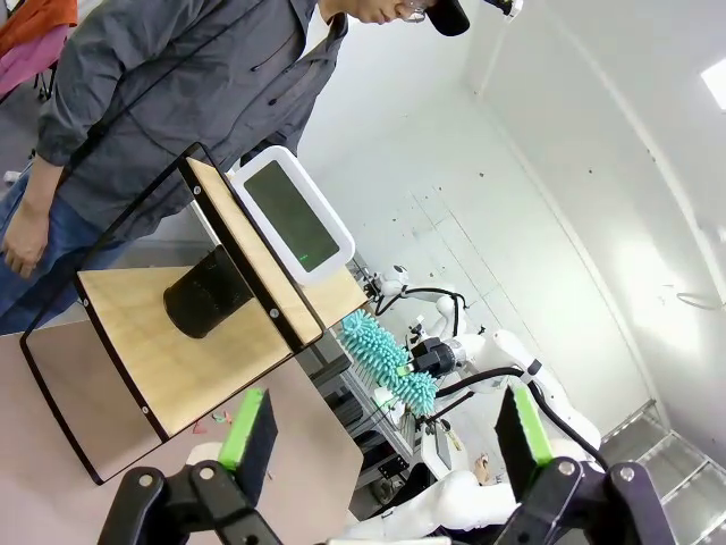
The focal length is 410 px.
Q: camera to point x=372, y=506 distance pls
Answer in meters. Leave out the unit.
A: 2.80
Q: The shelf at x=183, y=341 or point x=351, y=211: which one is nearer the camera?
A: shelf at x=183, y=341
Q: From where the camera stands, is point x=398, y=56 or point x=594, y=307 closer?
A: point x=398, y=56
Q: How far off is point x=473, y=250 from whoever took this picture (meters)? Leave out the unit.
A: 3.45
Q: What's the camera depth reading for point x=615, y=215 (meters)? Leave out the unit.
A: 2.53
